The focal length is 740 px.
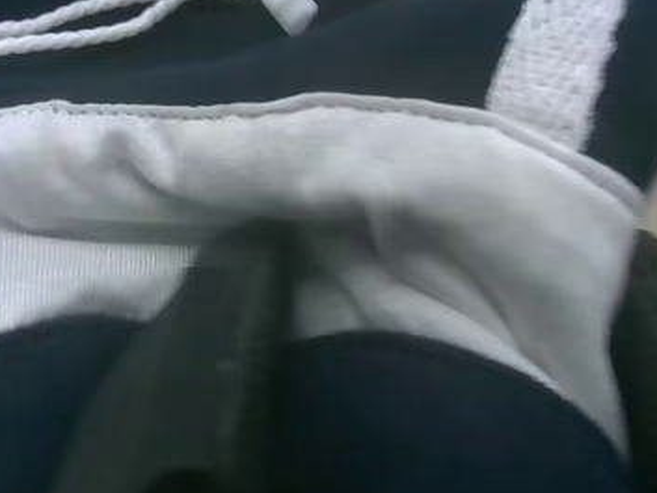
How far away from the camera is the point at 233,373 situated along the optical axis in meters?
0.066

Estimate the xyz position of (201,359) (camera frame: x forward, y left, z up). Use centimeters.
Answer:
(6.8, 1.2, -1.0)

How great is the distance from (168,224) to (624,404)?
0.057 m

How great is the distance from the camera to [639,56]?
77 mm

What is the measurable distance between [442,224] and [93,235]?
0.047 m

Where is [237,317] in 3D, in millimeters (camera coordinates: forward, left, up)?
(73, 9, -7)

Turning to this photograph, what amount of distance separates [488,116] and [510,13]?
18 millimetres

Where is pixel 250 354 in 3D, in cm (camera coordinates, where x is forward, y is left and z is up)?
(6.9, 0.7, -1.0)

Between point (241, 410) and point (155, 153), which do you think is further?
point (155, 153)

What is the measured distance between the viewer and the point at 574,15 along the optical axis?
8.1 centimetres

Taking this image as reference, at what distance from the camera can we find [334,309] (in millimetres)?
87

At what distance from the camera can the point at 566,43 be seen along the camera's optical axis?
80 millimetres

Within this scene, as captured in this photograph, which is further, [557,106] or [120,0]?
[120,0]

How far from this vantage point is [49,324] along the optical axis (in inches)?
3.49

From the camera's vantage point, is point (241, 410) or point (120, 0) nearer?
point (241, 410)

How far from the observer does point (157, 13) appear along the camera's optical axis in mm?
109

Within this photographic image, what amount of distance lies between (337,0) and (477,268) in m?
0.050

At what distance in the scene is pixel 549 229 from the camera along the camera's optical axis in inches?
2.88

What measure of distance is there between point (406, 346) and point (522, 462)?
0.016m

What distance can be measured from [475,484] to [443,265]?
0.074ft

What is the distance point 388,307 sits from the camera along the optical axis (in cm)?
8.3
